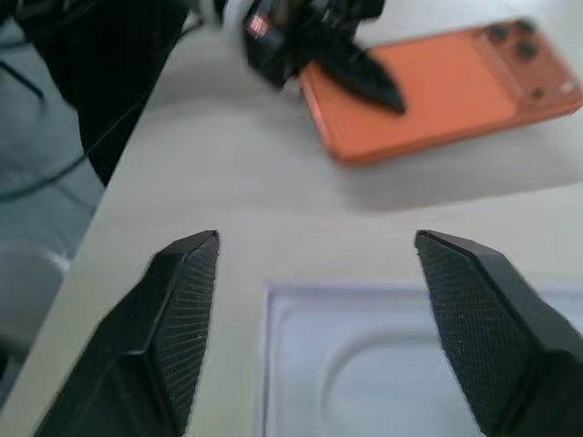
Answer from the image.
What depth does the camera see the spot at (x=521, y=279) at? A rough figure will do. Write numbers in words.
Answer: Seven centimetres
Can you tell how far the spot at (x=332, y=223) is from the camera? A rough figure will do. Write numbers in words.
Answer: Twenty centimetres
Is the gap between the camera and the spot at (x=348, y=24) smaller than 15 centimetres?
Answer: No
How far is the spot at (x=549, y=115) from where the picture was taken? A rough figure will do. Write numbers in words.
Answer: Twenty-two centimetres
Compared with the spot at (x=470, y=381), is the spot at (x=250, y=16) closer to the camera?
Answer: No
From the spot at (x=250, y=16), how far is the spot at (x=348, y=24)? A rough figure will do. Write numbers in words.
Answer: Seven centimetres
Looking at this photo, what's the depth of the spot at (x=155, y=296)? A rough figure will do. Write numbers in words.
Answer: Seven centimetres
